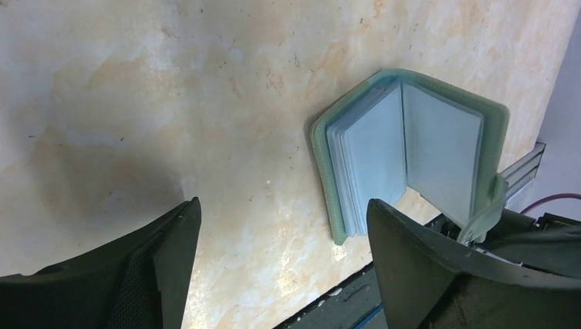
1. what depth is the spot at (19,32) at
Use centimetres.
9.5 centimetres.
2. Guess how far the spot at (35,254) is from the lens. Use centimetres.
11.6 centimetres.
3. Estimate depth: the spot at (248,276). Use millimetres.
196 millimetres.
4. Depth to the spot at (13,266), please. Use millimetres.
112 millimetres.
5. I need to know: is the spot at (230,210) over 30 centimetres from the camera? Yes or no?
No.
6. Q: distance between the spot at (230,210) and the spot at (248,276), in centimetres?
5.0 centimetres.
